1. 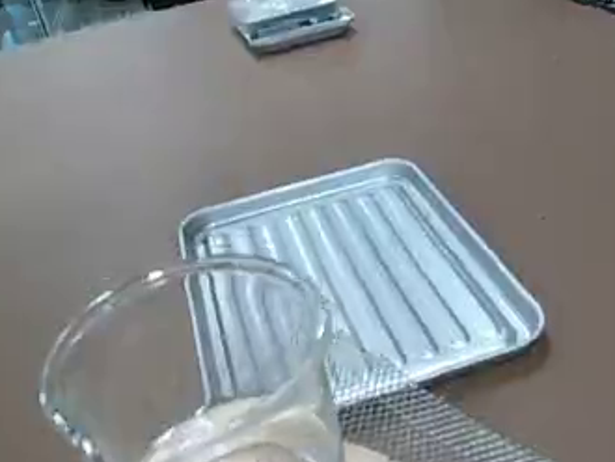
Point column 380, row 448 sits 365 mm from the camera.
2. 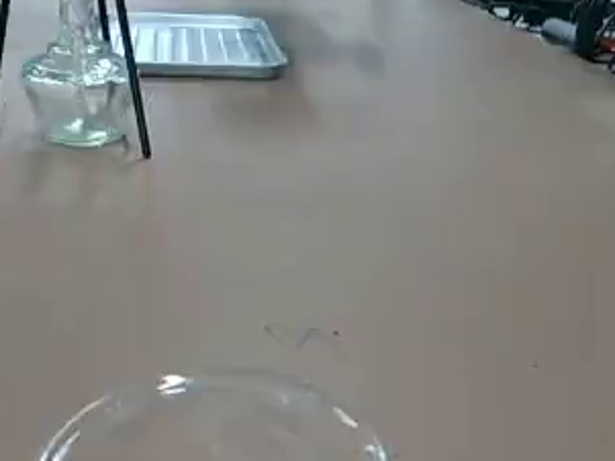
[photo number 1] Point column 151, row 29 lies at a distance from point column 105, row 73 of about 211 mm.
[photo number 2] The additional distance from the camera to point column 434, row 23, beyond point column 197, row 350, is 782 mm.
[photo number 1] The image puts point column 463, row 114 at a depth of 692 mm.
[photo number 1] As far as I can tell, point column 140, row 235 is 606 mm from the camera.
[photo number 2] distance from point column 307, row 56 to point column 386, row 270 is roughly 498 mm
